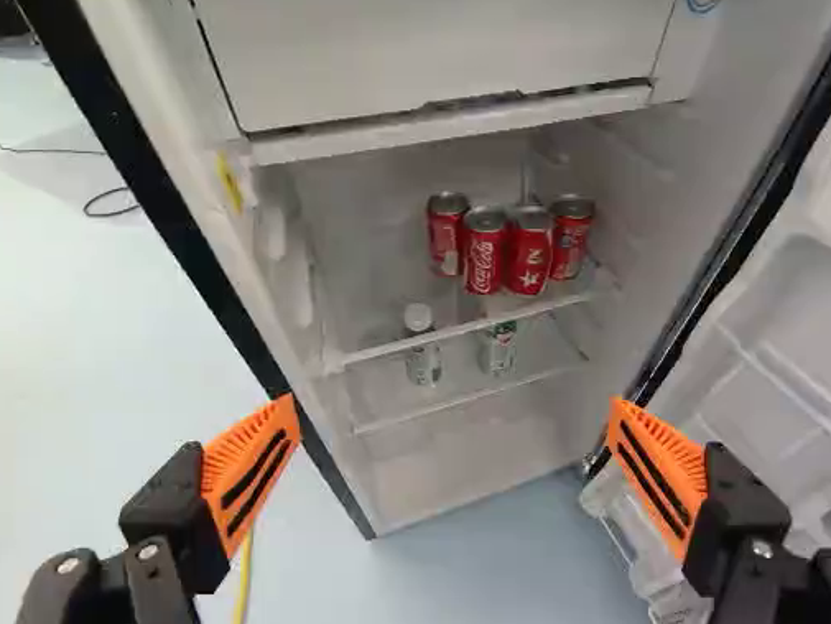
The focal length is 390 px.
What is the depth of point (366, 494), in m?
0.558
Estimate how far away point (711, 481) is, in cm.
11.9
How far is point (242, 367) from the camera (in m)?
0.906
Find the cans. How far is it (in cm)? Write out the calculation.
Position in the image: (527, 251)
Endpoints: (526, 295), (533, 208)
Apparent size = sqrt((533 - 526)^2 + (295 - 208)^2) = 87 px
Real size: about 10.8 cm
Depth = focal length * real size / apparent size = 390 * 10.8 / 87 = 48.4 cm
